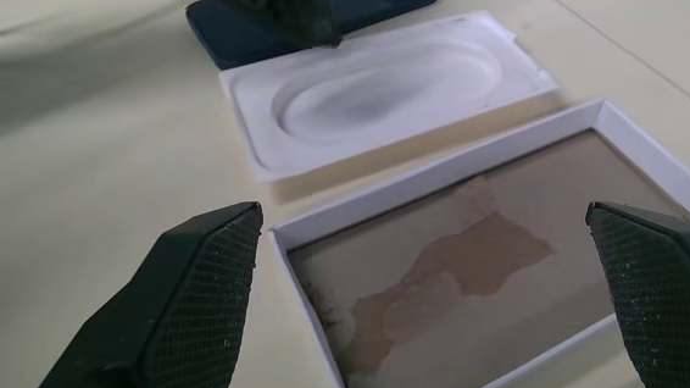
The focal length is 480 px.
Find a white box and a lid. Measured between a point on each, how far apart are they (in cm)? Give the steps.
White box: at (600, 117), depth ≈ 25.8 cm
Lid: at (312, 109), depth ≈ 26.8 cm
Offset across the image ≈ 15.7 cm
Depth offset = 26.8 - 25.8 = 1.0 cm
Distance = √(offset across the image² + depth offset²) = √(15.7² + 1.0²) = 15.7 cm
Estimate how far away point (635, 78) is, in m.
0.284
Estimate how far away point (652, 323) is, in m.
0.079
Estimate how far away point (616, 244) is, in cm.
9.2
